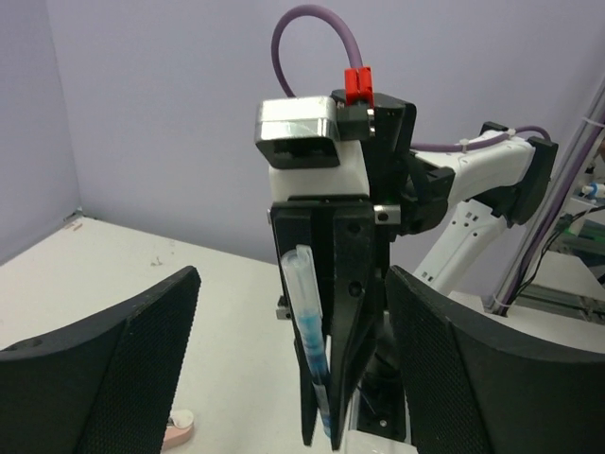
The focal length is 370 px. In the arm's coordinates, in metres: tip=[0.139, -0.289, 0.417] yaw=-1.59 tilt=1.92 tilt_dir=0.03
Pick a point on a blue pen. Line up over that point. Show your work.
Blue pen: pixel (312, 340)
Spot straight below the gripper: below the image
Offset right in the image ≈ 0.018 m
Offset up in the image ≈ 0.018 m
Image right, in the arm's axes = (cos(yaw), sin(yaw)) = (cos(-1.59), sin(-1.59)) = (-0.019, -1.000)
Image up, in the arm's axes = (-sin(yaw), cos(yaw)) = (1.000, -0.019)
Move = offset right × image right + offset up × image up = 0.018 × (-0.019, -1.000) + 0.018 × (1.000, -0.019) = (0.018, -0.018) m
New position = tip + move = (0.139, -0.289) + (0.018, -0.018) = (0.157, -0.307) m
Distance to move = √(0.018² + (-0.018)²) = 0.025 m
Lined up to begin with (within 0.02 m)? 0.025 ≥ 0.02, so no
